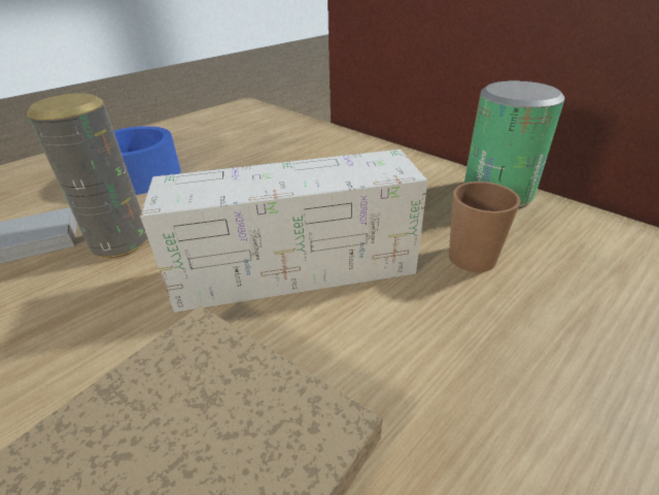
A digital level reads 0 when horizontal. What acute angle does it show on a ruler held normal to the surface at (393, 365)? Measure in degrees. approximately 90 deg
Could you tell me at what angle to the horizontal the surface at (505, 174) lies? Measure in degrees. approximately 90 deg
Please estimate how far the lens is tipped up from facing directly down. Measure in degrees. approximately 54 deg
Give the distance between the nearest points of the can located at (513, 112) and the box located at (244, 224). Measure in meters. approximately 0.11 m
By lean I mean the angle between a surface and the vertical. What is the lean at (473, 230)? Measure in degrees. approximately 5 deg
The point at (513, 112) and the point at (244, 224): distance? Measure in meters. approximately 0.26 m
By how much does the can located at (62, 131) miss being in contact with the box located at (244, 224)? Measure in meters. approximately 0.05 m
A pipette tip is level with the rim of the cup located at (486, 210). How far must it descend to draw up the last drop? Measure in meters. approximately 0.06 m
